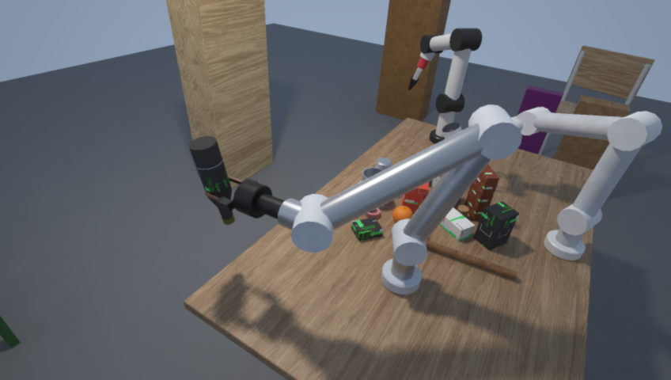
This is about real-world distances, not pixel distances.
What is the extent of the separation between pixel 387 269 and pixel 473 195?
1.489 feet

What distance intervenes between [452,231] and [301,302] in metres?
0.539

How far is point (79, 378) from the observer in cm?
135.8

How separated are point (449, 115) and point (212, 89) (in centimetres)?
123.1

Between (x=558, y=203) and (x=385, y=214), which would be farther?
(x=558, y=203)

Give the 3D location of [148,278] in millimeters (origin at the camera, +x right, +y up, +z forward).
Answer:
(-894, -421, 1754)

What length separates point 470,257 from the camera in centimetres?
106.7

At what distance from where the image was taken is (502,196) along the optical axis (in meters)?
1.377

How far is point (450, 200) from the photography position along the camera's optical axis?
0.816 metres

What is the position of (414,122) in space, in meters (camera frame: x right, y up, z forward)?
(0.405, 0.348, 1.891)

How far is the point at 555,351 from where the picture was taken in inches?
33.87

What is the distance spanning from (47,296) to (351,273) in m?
1.486

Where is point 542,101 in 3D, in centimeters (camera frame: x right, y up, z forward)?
(123.7, 52.7, 219.5)

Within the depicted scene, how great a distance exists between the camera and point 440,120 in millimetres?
1661

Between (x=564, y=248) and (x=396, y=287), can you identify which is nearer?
(x=396, y=287)

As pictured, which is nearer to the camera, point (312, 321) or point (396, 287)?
point (312, 321)

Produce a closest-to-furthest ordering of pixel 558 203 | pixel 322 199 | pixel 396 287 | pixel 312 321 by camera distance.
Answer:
pixel 322 199, pixel 312 321, pixel 396 287, pixel 558 203

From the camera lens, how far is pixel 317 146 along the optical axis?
9.602ft

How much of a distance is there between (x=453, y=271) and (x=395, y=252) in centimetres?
25.8

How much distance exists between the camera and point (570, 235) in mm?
1091

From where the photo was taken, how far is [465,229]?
114.0 cm

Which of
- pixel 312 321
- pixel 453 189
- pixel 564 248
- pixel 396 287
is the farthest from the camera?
pixel 564 248

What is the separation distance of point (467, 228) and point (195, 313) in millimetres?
815
